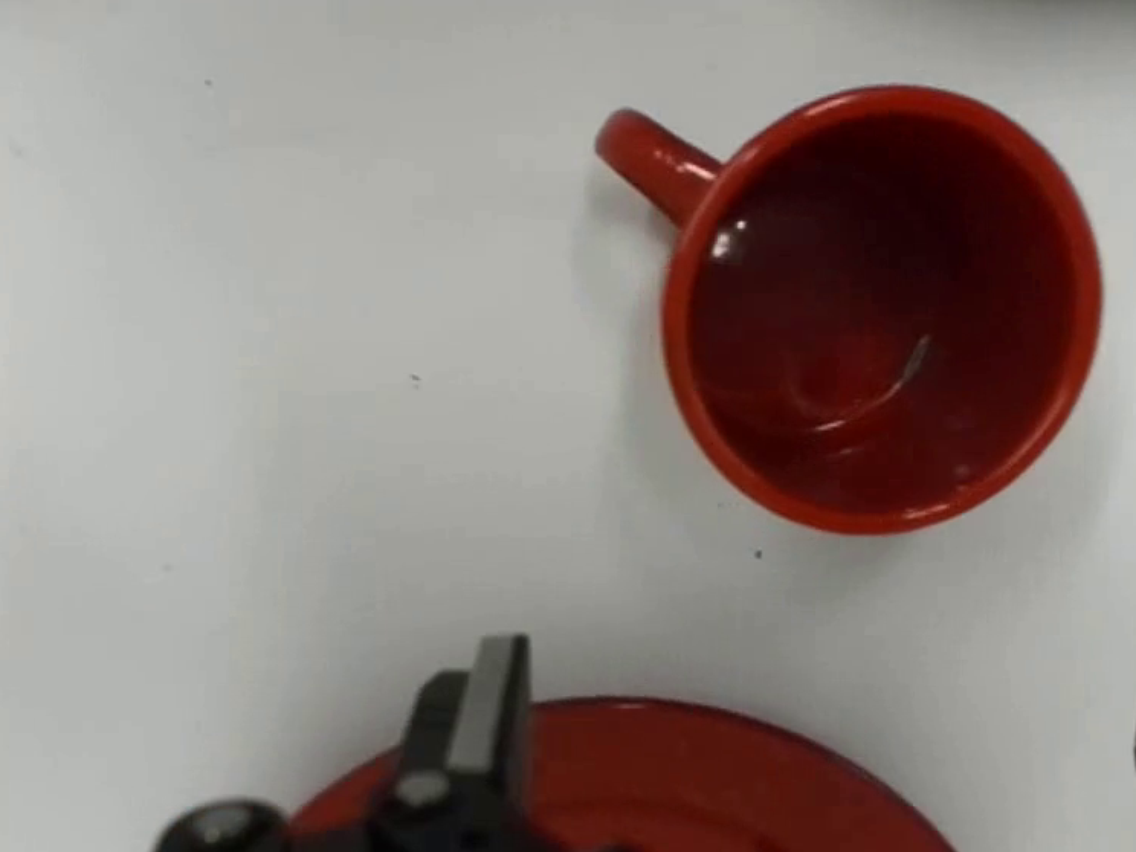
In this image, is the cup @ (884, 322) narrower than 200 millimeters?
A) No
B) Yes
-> B
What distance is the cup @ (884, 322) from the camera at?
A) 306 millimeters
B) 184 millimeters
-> A
